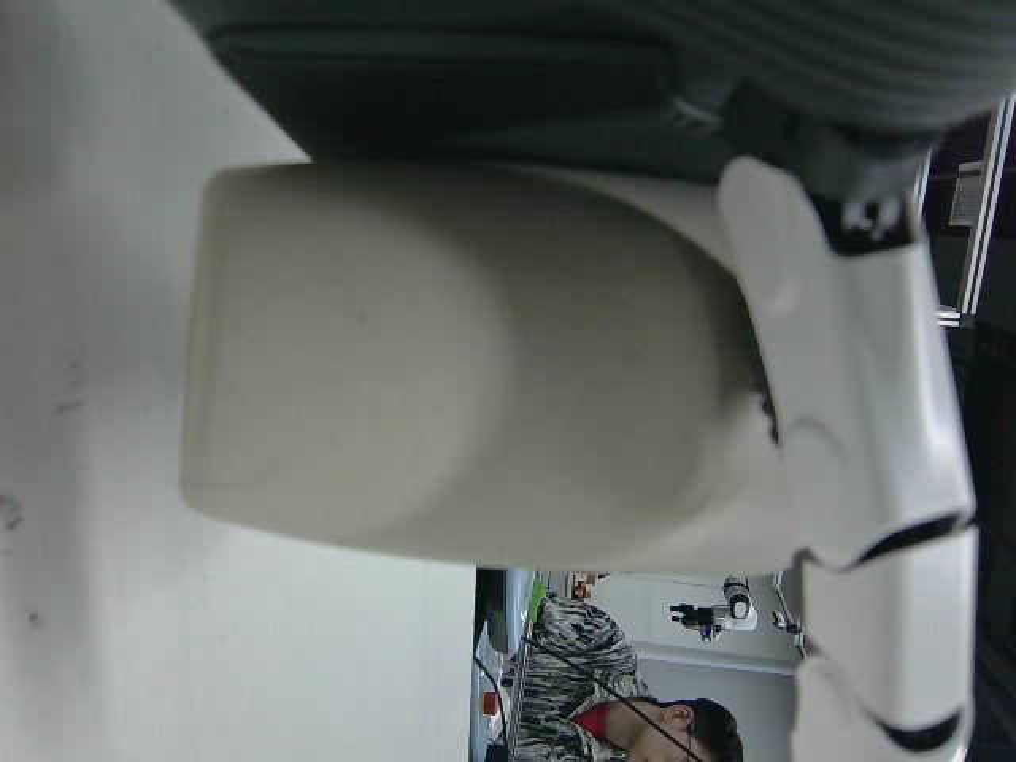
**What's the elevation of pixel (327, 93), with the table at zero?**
69 mm

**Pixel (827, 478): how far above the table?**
130 mm

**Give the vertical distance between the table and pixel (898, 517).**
137 mm

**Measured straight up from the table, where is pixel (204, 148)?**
0 mm

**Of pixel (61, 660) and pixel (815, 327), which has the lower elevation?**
Pixel (61, 660)

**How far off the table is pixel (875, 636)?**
137 mm

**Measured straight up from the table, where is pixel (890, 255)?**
133 mm

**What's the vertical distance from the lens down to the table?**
107 mm

